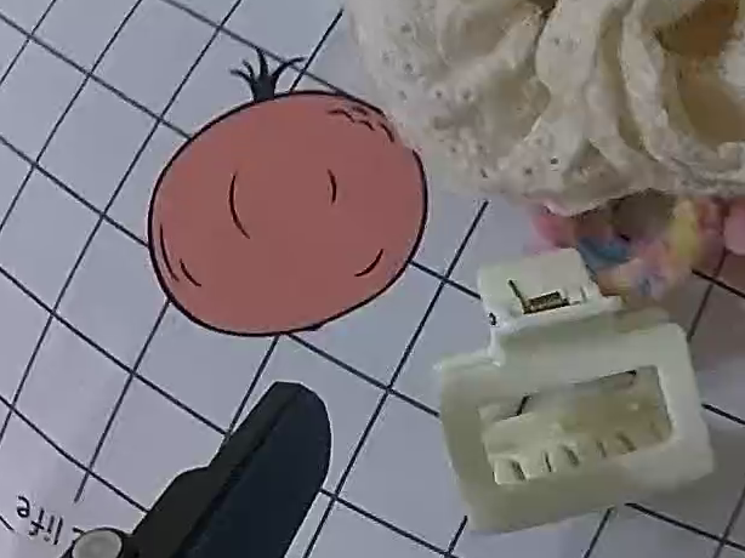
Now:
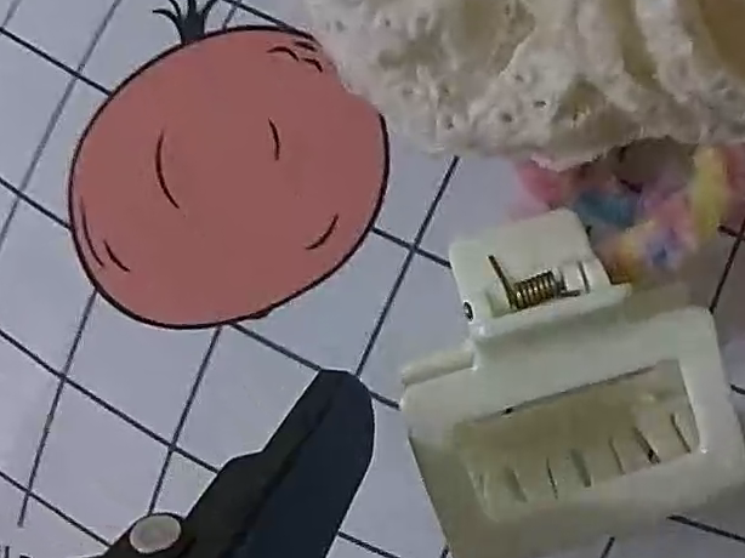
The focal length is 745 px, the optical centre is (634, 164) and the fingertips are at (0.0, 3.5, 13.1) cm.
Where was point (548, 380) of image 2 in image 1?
[552, 376]
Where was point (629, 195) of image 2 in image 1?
[621, 243]
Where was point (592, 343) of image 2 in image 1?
[588, 349]
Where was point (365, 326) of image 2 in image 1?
[402, 341]
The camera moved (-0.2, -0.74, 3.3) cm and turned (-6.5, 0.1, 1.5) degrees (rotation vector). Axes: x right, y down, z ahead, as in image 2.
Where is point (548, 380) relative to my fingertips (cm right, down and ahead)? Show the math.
Same point in image 1: (552, 376)
Lens distortion: small
With the camera's turn undone = (552, 376) rotated by (6.5, -0.1, -1.5) degrees = (557, 289)
Parallax in y = 289 − 380 = -91 px
Pixels from centre = 289 − 164 = 125 px
Depth = (focal length × move down − pixels from centre × move ahead) ÷ parallax = (745 × (-0.74) − 125 × 3.3) ÷ (-91) = (-551.3 − 412.5) ÷ (-91) = -963.8 ÷ (-91) = 10.6 cm
Right of the camera = (x − centre x) × depth ÷ focal length = (548 − 634) × 10.6 ÷ 745 = -1.2 cm
Down from the camera = (y − centre y) × depth ÷ focal length = (380 − 164) × 10.6 ÷ 745 = 3.1 cm
Offset = (right, down, depth) − fingertips = (-1.2, 3.1, 10.6) − (0.0, 3.5, 13.1) = (-1.2, -0.4, -2.5) cm
Between the fingers? yes
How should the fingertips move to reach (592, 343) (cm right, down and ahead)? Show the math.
Same point in image 1: (588, 349)
Lens distortion: small
With the camera's turn undone = (588, 349) rotated by (6.5, -0.1, -1.5) degrees = (591, 263)
Parallax in y = 263 − 343 = -80 px
Pixels from centre = 263 − 164 = 99 px
Depth = (focal length × move down − pixels from centre × move ahead) ÷ parallax = (745 × (-0.74) − 99 × 3.3) ÷ (-80) = (-551.3 − 326.7) ÷ (-80) = -878 ÷ (-80) = 11.0 cm
Right of the camera = (x − centre x) × depth ÷ focal length = (592 − 634) × 11.0 ÷ 745 = -0.6 cm
Down from the camera = (y − centre y) × depth ÷ focal length = (343 − 164) × 11.0 ÷ 745 = 2.6 cm
Offset = (right, down, depth) − fingertips = (-0.6, 2.6, 11.0) − (0.0, 3.5, 13.1) = (-0.6, -0.9, -2.1) cm
Between the fingers? maybe
